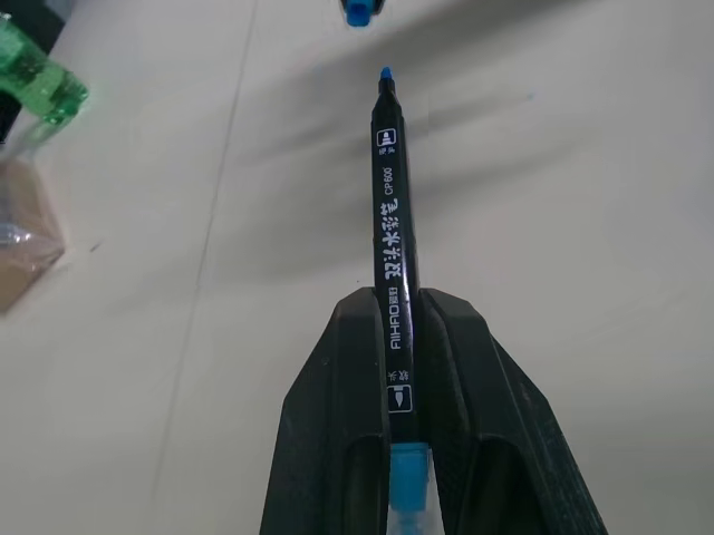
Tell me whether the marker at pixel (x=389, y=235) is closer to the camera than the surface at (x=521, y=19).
Yes

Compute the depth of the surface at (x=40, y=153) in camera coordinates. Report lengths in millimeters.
Approximately 464mm

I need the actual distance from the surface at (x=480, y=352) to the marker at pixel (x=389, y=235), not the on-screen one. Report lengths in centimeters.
Approximately 4.0cm

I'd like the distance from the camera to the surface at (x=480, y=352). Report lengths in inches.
Approximately 2.8in

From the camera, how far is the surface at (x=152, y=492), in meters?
Approximately 0.207m

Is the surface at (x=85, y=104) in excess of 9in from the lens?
Yes

